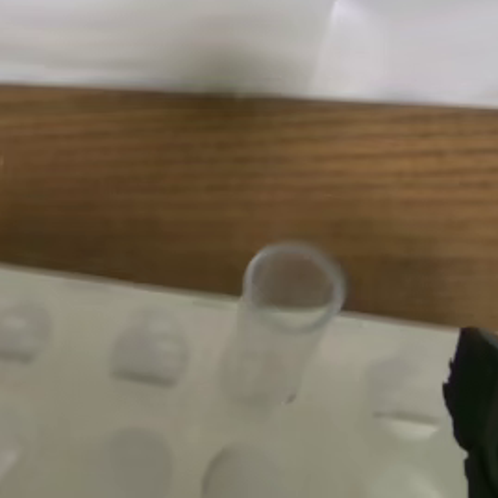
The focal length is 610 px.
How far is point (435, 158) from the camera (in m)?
0.269
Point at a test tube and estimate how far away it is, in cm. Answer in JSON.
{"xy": [271, 373], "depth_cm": 13.5}
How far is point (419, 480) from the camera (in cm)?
12.4
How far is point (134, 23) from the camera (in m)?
0.263
